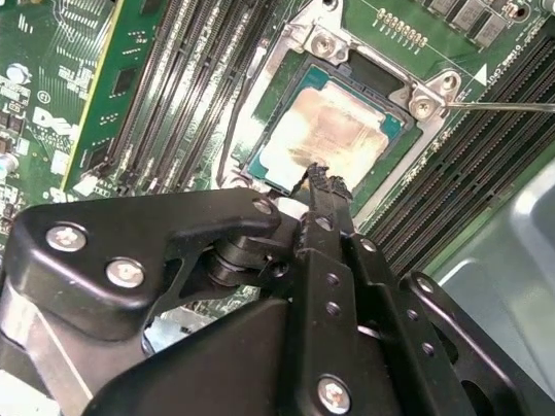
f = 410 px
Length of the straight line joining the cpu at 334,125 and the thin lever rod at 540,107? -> The distance separating the cpu at 334,125 and the thin lever rod at 540,107 is roughly 0.071 m.
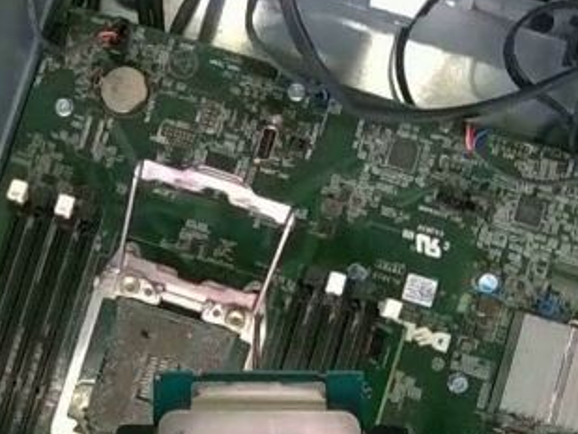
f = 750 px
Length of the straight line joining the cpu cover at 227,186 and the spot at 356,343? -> The distance separating the cpu cover at 227,186 and the spot at 356,343 is roughly 0.084 m.
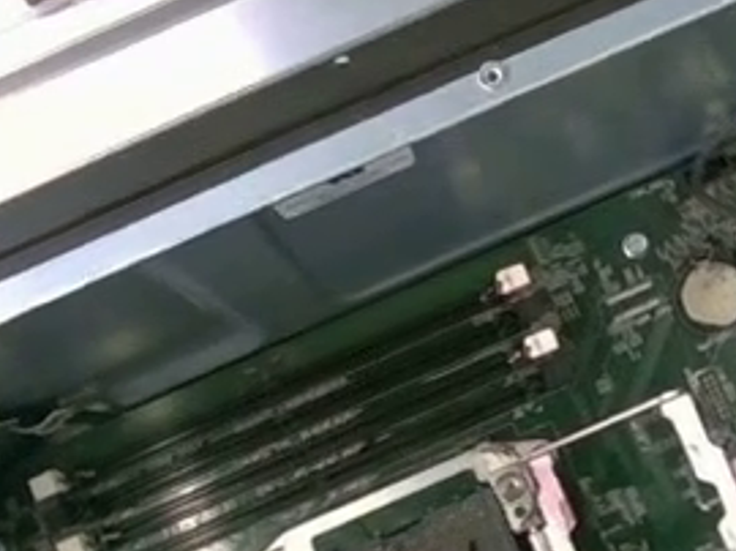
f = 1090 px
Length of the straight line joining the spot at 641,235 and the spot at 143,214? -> The distance separating the spot at 641,235 and the spot at 143,214 is roughly 0.184 m.
